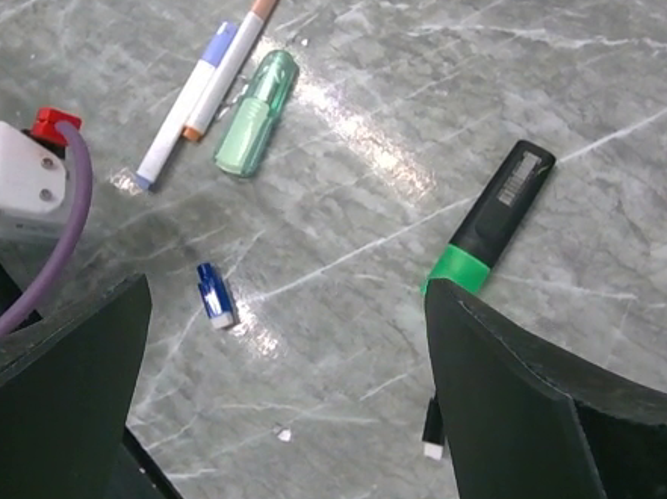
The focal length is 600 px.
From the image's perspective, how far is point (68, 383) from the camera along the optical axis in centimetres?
9.9

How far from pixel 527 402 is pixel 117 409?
3.30 inches

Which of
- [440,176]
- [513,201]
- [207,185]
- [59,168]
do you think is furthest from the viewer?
[207,185]

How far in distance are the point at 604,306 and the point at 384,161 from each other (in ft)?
0.479

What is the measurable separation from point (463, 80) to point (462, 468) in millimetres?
286

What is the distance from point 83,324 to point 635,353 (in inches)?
11.85

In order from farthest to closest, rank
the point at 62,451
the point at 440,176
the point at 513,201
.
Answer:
the point at 440,176
the point at 513,201
the point at 62,451

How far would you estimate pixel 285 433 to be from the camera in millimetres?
353

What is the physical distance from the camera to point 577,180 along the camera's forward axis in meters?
0.339

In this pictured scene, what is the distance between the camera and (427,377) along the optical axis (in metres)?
0.342

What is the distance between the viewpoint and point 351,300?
1.165ft

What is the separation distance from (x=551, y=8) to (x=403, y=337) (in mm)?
215

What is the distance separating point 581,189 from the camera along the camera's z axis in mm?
338

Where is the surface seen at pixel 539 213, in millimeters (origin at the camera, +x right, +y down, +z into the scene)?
(116, -20, 341)

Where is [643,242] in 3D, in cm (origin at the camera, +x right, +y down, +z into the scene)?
(16.8, -0.4, 32.9)

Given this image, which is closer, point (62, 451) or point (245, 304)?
point (62, 451)

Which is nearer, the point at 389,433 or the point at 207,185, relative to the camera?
the point at 389,433

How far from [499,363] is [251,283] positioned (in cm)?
28.5

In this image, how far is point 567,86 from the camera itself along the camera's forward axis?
0.346 m

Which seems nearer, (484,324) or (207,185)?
(484,324)

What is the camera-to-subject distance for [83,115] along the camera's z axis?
0.406m

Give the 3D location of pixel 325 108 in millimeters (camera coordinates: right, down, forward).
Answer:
(-5, -90, 373)

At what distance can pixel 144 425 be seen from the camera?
37.0 centimetres
